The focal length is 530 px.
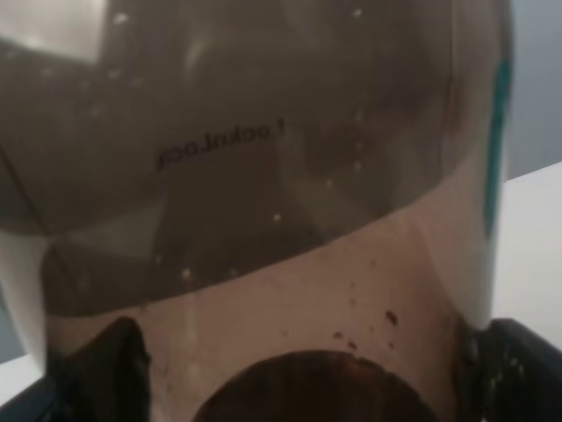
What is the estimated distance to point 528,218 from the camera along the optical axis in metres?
0.282

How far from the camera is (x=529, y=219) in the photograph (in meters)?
0.281

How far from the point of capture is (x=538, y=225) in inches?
10.84
